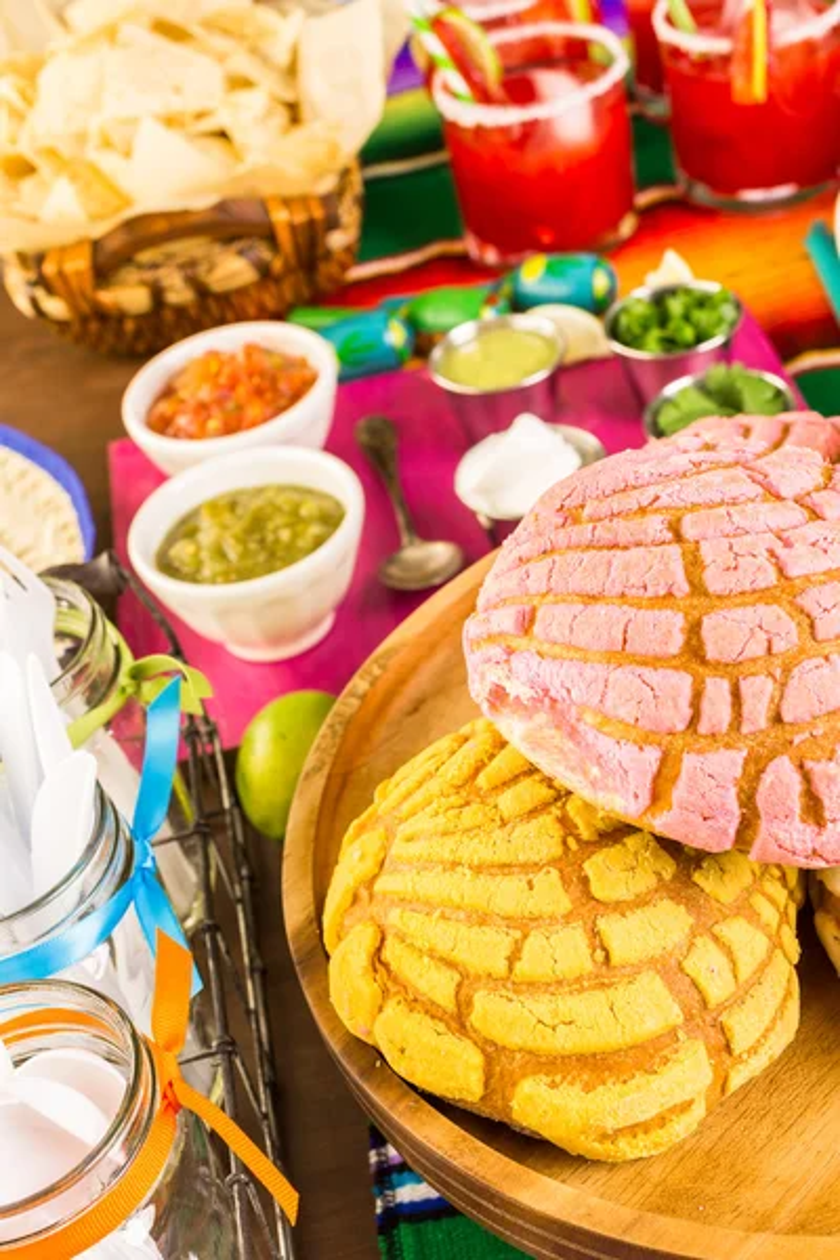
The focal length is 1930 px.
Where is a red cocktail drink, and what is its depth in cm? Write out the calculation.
Location: (544, 145)
Edge pixels: (517, 261), (570, 24)
Size in the image = √((570 - 517)² + (261 - 24)²) = 243 px
Real size ≈ 11.1 cm
Depth = focal length × real size / size in the image = 1930 × 11.1 / 243 = 88.2 cm
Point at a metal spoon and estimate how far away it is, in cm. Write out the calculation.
Location: (412, 549)
Edge pixels: (368, 416), (429, 584)
Size in the image = √((429 - 368)² + (584 - 416)²) = 179 px
Real size ≈ 6.7 cm
Depth = focal length × real size / size in the image = 1930 × 6.7 / 179 = 72.2 cm
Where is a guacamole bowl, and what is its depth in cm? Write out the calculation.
Location: (269, 595)
Edge pixels: (133, 568), (358, 544)
Size in the image = √((358 - 133)² + (568 - 544)²) = 226 px
Real size ≈ 8.0 cm
Depth = focal length × real size / size in the image = 1930 × 8.0 / 226 = 68.3 cm
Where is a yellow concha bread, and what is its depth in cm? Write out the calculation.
Location: (555, 954)
Edge pixels: (341, 857), (778, 1051)
Size in the image = √((778 - 341)² + (1051 - 857)²) = 478 px
Real size ≈ 11.8 cm
Depth = focal length × real size / size in the image = 1930 × 11.8 / 478 = 47.6 cm
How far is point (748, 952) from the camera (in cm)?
47.6
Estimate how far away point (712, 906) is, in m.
0.48
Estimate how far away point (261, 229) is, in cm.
85.0
